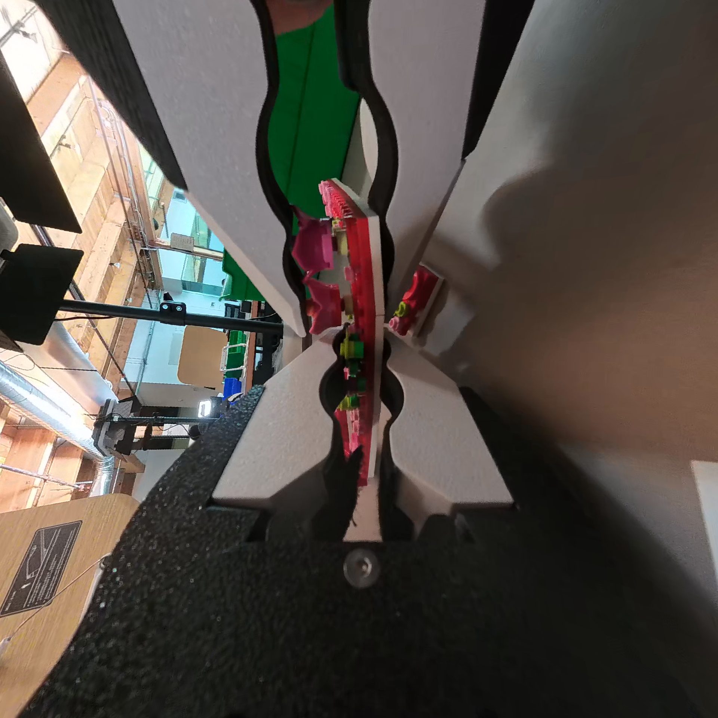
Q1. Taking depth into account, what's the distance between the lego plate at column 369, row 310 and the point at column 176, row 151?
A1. Roughly 6.5 cm.

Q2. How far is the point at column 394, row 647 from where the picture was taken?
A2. Roughly 4.2 cm.

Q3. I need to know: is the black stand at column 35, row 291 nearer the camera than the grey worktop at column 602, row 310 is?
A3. No.

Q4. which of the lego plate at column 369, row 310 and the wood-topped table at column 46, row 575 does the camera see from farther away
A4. The wood-topped table.

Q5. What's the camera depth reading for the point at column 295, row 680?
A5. Roughly 3.9 cm.

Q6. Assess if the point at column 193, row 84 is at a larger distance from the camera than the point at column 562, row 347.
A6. No.

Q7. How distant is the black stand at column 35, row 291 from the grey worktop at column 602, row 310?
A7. Roughly 62.1 cm.

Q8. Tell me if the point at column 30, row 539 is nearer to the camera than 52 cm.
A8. Yes.

